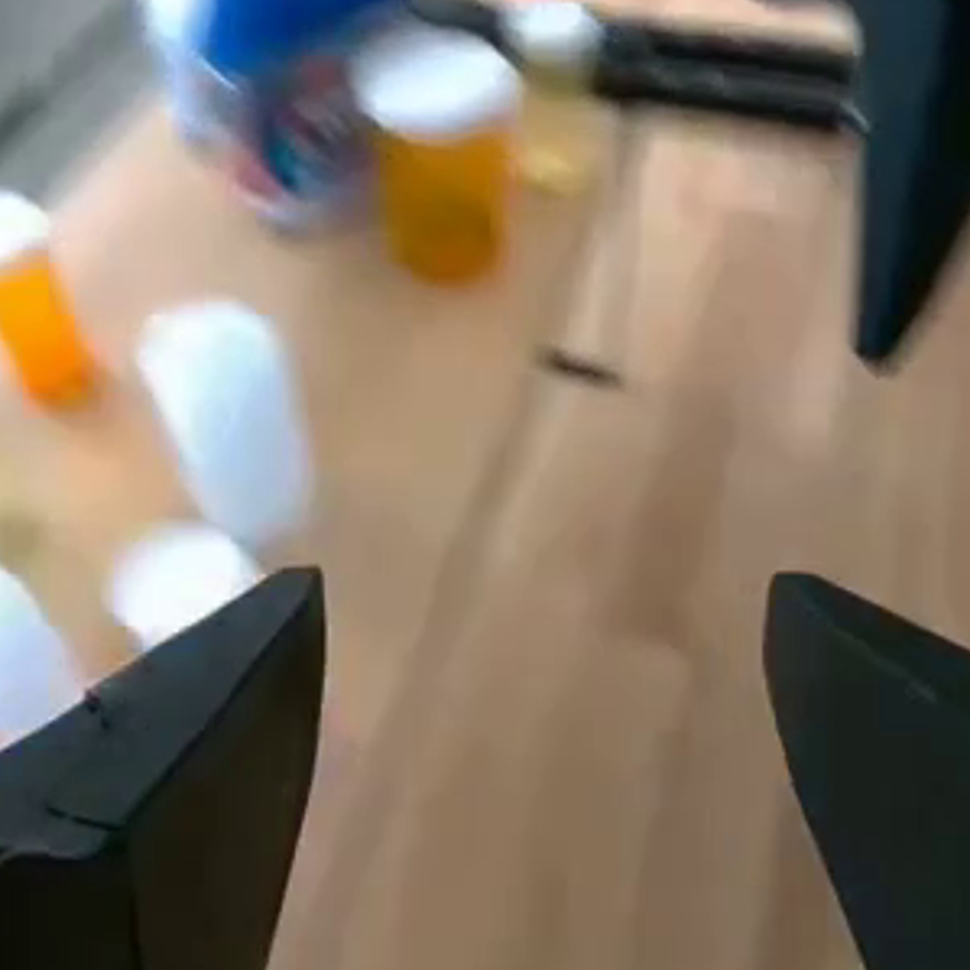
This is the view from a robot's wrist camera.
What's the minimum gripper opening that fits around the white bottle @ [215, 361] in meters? 0.03
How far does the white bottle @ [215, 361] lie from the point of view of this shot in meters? 0.25
